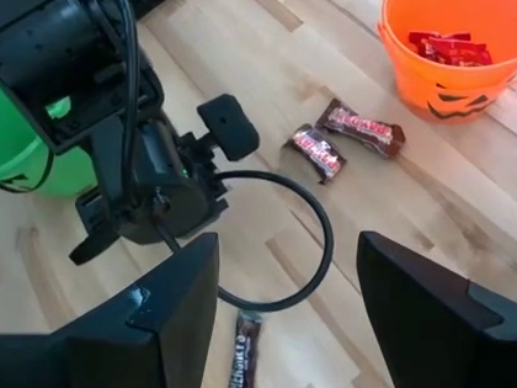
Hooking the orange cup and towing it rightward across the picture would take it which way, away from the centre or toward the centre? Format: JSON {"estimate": "away from the centre"}
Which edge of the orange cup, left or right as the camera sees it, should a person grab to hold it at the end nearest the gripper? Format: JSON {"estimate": "left"}
